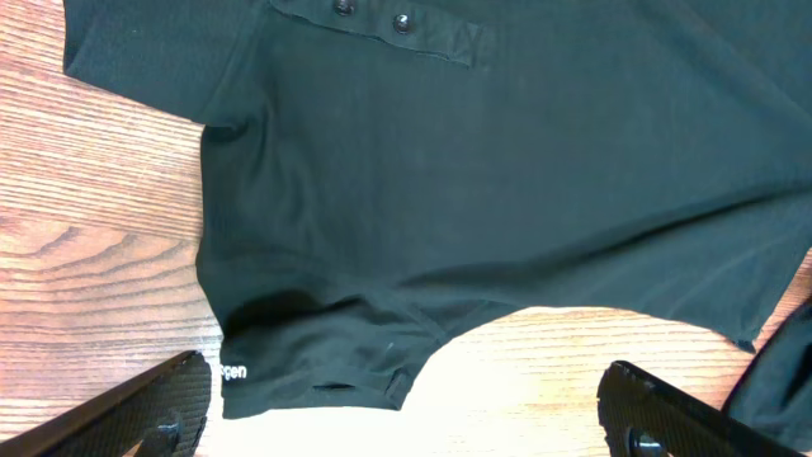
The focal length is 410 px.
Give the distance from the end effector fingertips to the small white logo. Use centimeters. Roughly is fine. 23 cm
